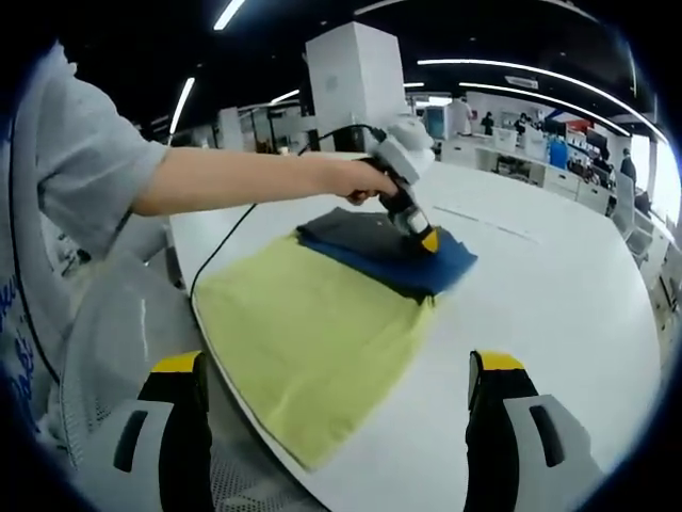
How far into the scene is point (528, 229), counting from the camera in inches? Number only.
15.6
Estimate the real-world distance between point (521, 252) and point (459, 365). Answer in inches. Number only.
11.7
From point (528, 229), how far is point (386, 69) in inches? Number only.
126.2
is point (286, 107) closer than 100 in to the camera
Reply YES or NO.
NO
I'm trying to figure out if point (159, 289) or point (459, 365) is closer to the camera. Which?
point (459, 365)
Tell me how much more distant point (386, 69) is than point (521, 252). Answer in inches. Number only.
77.6
